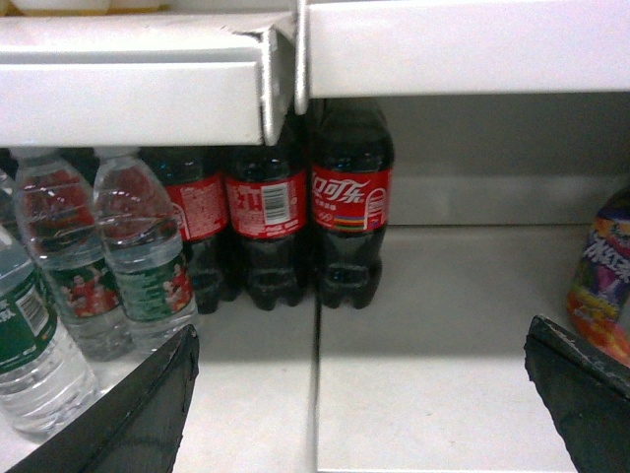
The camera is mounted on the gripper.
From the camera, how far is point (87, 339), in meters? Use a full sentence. From where the picture was taken, point (87, 339) is about 0.361 m away.
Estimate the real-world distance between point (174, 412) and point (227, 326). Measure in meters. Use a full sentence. From point (174, 412) to point (227, 326) it is 0.346 m.
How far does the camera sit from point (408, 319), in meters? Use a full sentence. The camera sees point (408, 319) at a depth of 0.419 m.
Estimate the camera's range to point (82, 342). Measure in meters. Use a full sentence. Relative to the camera, point (82, 342) sits at a depth of 0.362 m.
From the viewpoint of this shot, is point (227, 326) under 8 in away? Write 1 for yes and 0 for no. 0
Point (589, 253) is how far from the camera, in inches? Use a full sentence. Along the camera's viewing axis, point (589, 253) is 14.6 in out.
